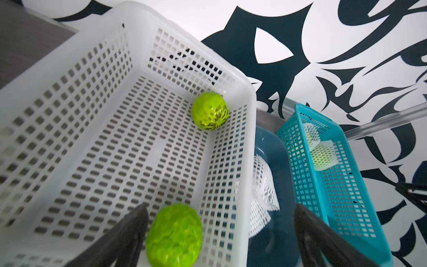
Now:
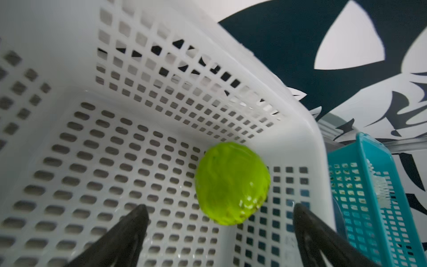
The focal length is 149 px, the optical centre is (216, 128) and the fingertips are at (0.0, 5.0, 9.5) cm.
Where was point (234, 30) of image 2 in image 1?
[210, 45]
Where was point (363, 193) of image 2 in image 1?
[302, 146]
